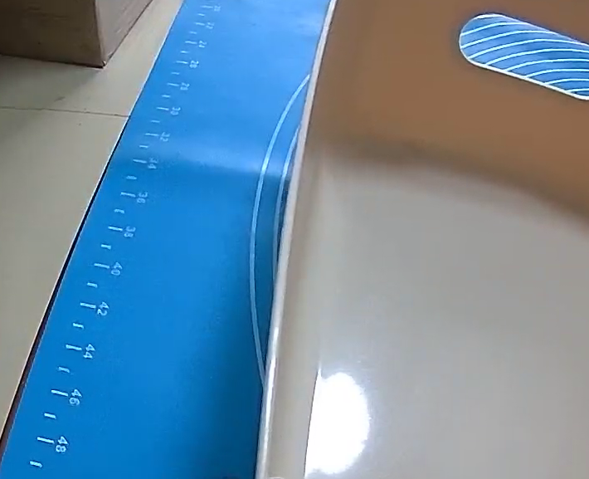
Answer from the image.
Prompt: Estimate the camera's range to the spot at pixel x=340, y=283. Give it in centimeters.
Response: 26.2 cm.

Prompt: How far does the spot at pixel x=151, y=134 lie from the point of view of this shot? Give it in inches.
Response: The spot at pixel x=151, y=134 sits about 11.9 in away.

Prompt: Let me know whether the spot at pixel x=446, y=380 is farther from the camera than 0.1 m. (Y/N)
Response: Y

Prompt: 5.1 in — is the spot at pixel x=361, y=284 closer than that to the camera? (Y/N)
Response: N

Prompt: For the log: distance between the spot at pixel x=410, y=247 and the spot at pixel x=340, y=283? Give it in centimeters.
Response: They're about 4.0 cm apart.

